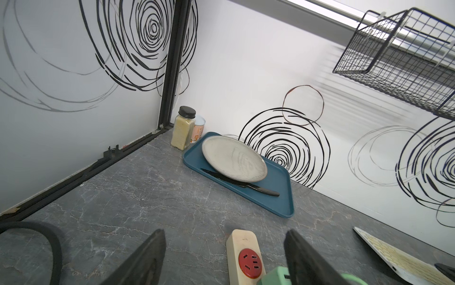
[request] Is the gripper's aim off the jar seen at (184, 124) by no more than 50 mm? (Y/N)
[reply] N.
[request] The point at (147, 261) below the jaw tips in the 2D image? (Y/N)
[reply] Y.
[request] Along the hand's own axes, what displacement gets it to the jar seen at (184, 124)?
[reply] Left: 107 mm, then down: 51 mm, then forward: 320 mm.
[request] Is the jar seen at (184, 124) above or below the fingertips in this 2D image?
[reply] Above.
